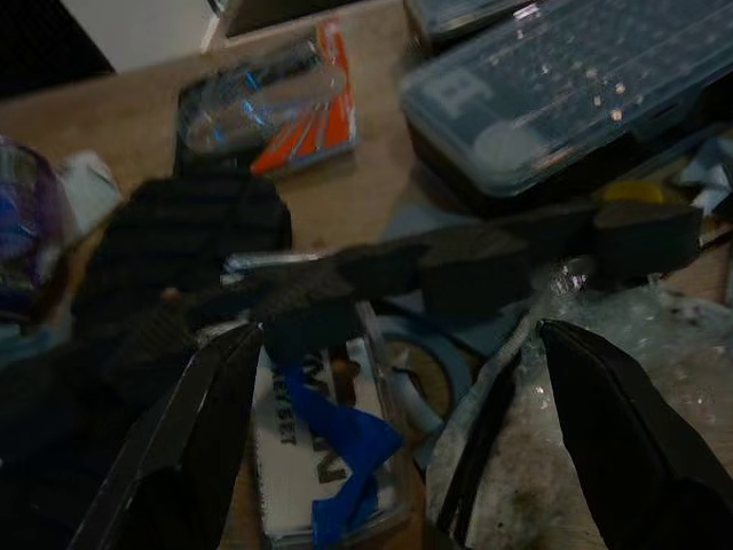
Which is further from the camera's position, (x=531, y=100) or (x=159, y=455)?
(x=531, y=100)

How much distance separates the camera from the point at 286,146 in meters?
0.264

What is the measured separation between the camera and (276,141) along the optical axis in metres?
0.269

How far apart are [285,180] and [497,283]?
0.165 metres

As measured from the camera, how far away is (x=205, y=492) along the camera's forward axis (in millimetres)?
73

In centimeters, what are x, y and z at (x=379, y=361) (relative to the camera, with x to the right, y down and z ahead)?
(0.5, 3.3, 16.7)

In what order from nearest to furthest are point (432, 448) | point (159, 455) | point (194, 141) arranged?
point (159, 455) < point (432, 448) < point (194, 141)

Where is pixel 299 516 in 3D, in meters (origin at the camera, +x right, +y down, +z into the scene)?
(-0.020, 0.072, 0.136)

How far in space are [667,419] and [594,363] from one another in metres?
0.015

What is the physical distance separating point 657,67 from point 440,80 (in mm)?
84

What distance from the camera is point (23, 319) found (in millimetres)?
244

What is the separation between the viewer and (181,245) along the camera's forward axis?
20.6 centimetres

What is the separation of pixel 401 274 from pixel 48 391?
0.116 m

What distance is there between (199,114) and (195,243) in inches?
5.35

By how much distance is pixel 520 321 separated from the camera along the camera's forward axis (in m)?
0.157

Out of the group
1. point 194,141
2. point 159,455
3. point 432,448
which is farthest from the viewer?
point 194,141

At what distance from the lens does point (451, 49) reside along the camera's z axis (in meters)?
0.250

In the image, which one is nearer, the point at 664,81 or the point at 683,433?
the point at 683,433

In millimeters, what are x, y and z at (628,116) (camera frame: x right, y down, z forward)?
(93, -54, 165)

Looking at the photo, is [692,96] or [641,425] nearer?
[641,425]

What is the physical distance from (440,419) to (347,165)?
151 mm

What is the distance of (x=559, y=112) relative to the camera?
0.176 m

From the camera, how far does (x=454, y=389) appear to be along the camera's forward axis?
0.160 metres
